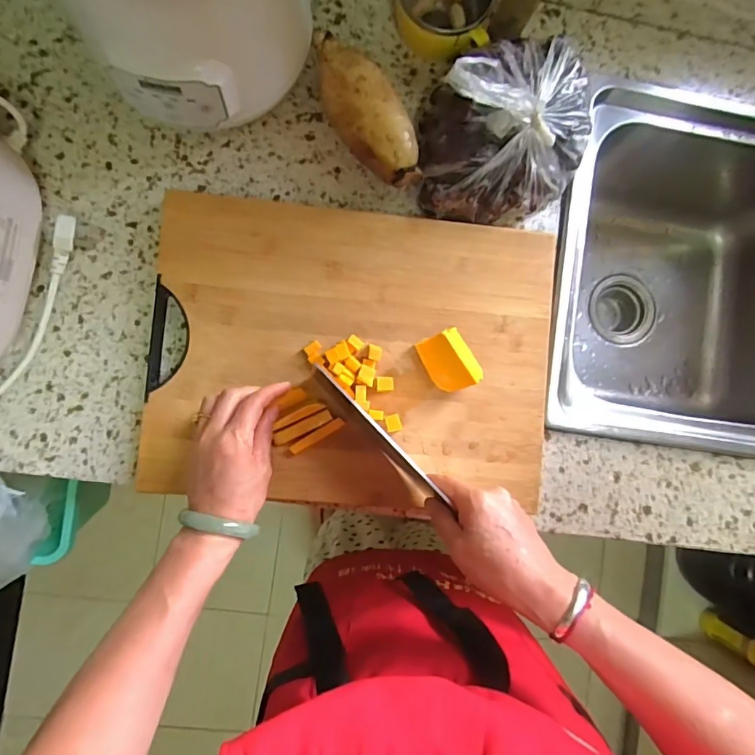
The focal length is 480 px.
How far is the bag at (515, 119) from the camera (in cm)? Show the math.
Endpoints: (503, 40), (503, 225)
Actual span ≈ 17.6 cm
Span in pixels = 225 - 40 = 185 px
Distance = focal length × actual span / span in pixels = 480 × 17.6 / 185 = 45.7 cm
